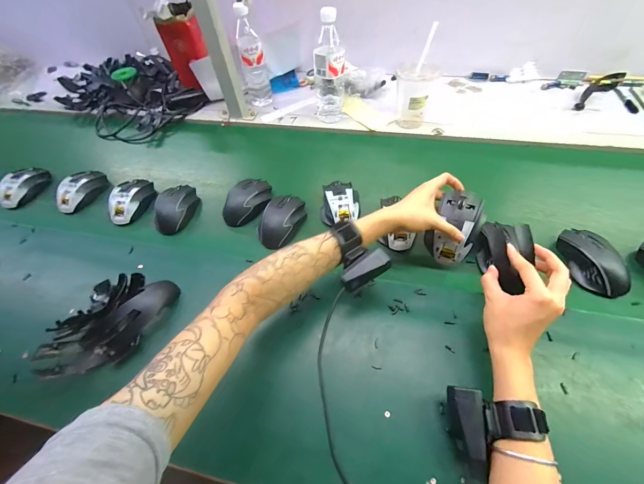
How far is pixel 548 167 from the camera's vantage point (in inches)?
30.12

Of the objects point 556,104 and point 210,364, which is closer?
point 210,364

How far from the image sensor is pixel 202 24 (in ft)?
2.075

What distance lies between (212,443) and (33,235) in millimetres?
552

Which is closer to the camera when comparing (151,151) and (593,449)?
(593,449)

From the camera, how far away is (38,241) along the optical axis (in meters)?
0.605

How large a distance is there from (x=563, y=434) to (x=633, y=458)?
0.224 feet

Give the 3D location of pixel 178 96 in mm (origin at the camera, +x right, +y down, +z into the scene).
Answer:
(-388, -395, 826)

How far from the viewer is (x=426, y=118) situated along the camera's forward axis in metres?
0.742

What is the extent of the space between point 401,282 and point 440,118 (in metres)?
0.478

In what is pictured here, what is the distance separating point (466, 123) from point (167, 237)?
719mm

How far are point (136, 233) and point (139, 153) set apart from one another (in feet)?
1.003

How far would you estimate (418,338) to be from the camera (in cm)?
43.1

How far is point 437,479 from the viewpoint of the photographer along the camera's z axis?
34.0 centimetres

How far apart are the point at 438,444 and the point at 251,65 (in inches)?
32.94

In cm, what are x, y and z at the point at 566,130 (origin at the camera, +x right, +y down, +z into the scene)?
(55.1, -25.0, 68.7)

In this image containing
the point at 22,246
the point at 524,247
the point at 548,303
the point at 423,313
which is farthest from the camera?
the point at 22,246

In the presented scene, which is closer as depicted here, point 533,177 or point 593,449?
point 593,449

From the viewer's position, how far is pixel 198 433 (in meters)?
0.402

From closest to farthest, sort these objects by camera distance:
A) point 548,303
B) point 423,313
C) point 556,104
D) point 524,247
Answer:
point 548,303 < point 524,247 < point 423,313 < point 556,104

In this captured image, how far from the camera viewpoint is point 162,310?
1.594 feet

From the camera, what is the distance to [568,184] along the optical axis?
0.755m

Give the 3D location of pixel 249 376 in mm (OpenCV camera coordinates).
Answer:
(-104, 194, 440)
